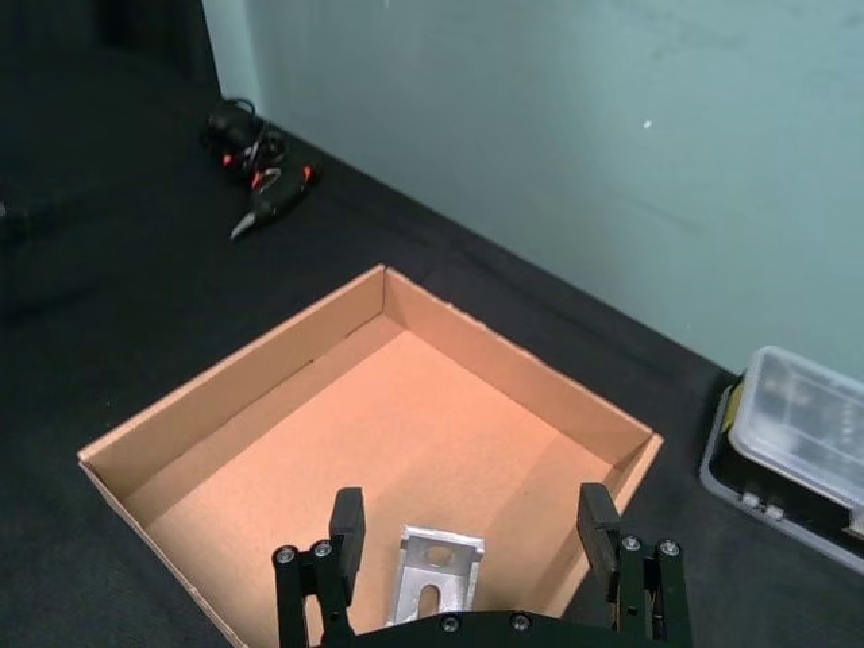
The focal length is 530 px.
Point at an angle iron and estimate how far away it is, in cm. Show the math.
Location: (436, 574)
Opposite edges: (395, 575), (475, 588)
Size in the image = sqrt((475 - 395)**2 + (588 - 575)**2) = 81 px
Physical size ~ 3.7 cm
Distance = focal length * physical size / size in the image = 530 * 3.7 / 81 = 24.2 cm
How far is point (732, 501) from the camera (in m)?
0.294
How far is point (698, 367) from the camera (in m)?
0.377
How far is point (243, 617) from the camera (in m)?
0.229
